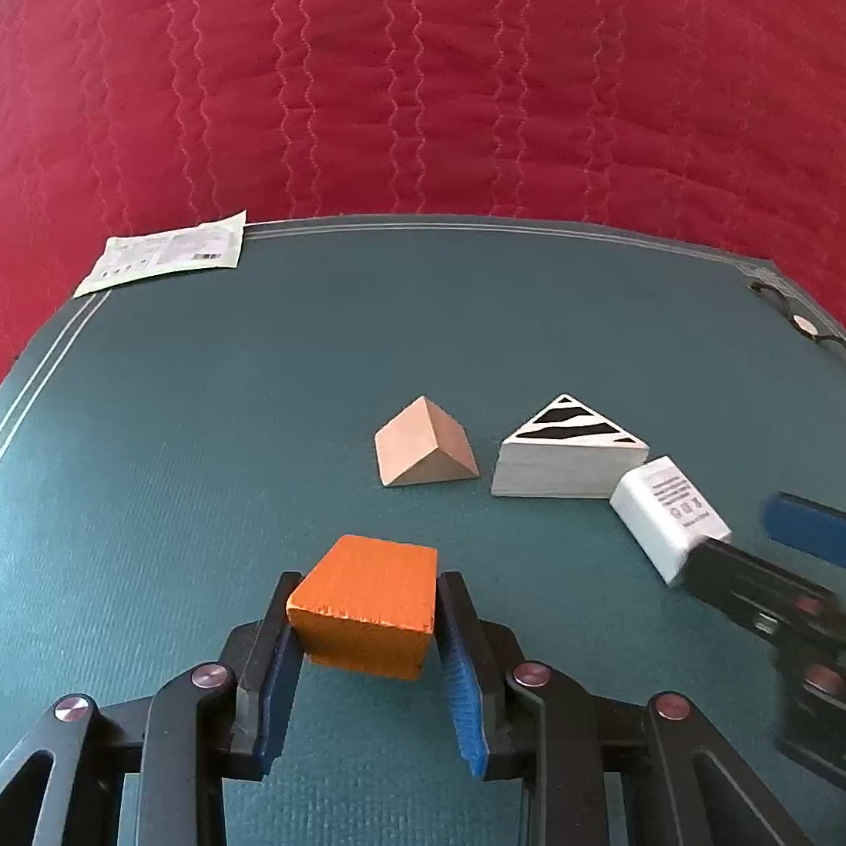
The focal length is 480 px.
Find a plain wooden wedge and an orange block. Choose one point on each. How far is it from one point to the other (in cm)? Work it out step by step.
Plain wooden wedge: pixel (422, 452), depth ≈ 17.5 cm
Orange block: pixel (364, 605), depth ≈ 9.5 cm
Offset across the image ≈ 3.8 cm
Depth offset = 17.5 - 9.5 = 8.0 cm
Total distance = √(offset across the image² + depth offset²) = √(3.8² + 8.0²) = 8.9 cm
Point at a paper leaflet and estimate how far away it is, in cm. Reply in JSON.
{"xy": [164, 252], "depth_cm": 34.9}
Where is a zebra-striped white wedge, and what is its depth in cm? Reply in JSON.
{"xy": [569, 451], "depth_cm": 15.9}
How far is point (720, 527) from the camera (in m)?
0.140
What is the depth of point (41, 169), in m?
0.340
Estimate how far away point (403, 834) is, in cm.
10.0
